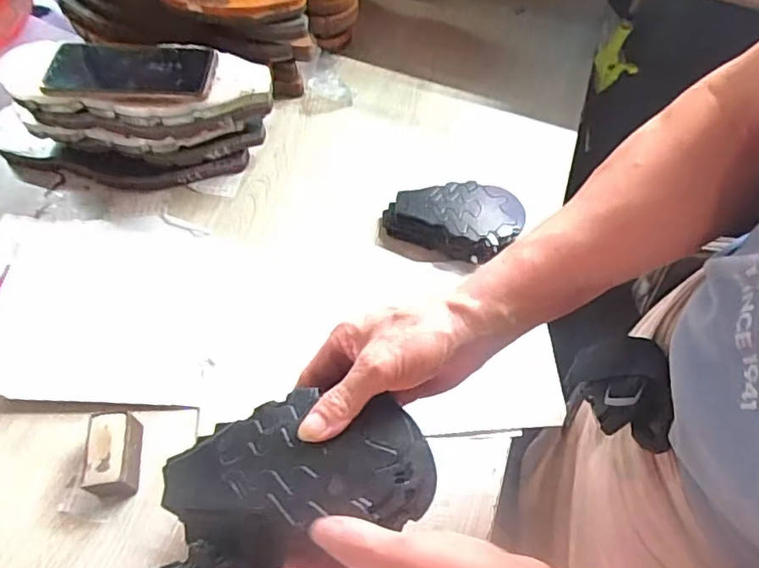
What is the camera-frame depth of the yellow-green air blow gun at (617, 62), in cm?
81.2
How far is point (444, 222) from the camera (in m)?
0.644
